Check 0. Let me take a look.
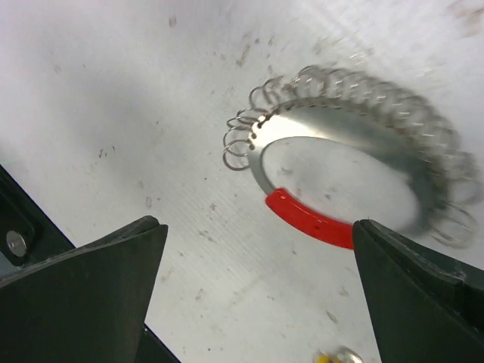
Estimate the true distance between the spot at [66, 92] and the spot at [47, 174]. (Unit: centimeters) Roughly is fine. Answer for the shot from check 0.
about 9 cm

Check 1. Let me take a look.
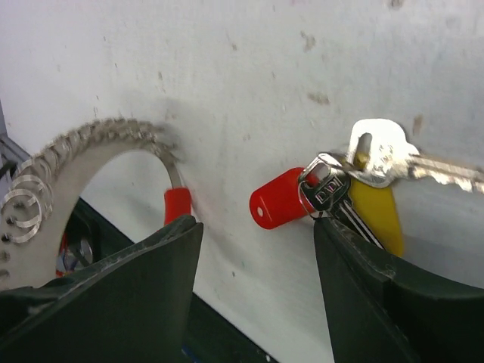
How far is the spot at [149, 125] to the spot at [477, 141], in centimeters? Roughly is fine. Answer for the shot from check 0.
about 23 cm

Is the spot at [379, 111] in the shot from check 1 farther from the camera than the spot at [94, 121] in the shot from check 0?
no

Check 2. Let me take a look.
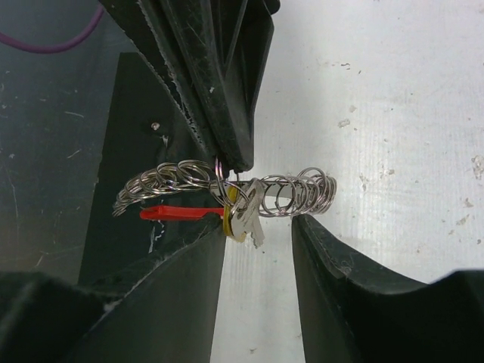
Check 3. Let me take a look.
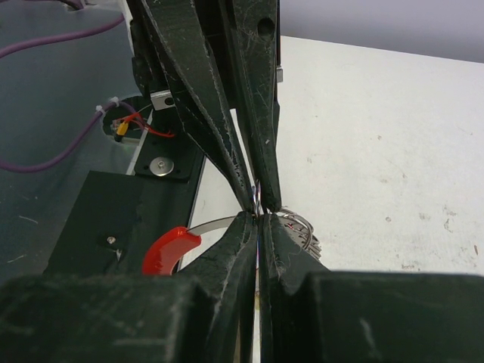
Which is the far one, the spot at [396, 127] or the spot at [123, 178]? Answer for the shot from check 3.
the spot at [396, 127]

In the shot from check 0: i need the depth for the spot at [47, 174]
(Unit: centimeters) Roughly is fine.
about 33 cm

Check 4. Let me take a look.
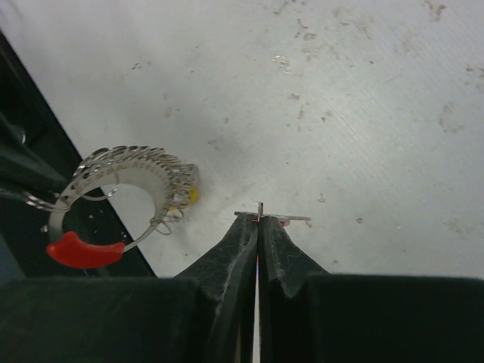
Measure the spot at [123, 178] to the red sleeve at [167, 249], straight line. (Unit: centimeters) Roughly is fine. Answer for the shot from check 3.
about 28 cm

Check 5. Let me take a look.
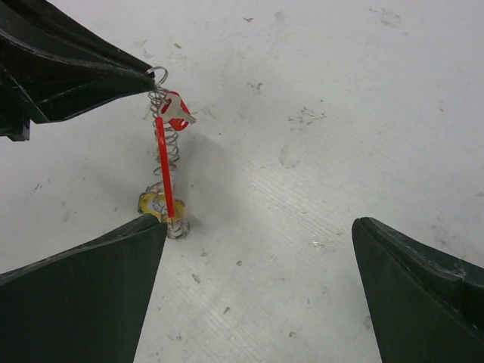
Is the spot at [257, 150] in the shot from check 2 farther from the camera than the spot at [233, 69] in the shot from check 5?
no

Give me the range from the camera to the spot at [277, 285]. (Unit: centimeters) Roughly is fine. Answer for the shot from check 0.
about 25 cm

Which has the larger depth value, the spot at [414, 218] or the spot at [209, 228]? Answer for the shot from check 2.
the spot at [414, 218]

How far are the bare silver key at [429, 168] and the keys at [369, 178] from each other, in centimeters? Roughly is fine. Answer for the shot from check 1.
about 2 cm

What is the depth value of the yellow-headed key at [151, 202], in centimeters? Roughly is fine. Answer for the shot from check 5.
about 36 cm

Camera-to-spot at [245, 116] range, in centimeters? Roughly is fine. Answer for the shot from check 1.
about 17 cm

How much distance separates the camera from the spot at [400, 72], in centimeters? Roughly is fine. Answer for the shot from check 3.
about 56 cm

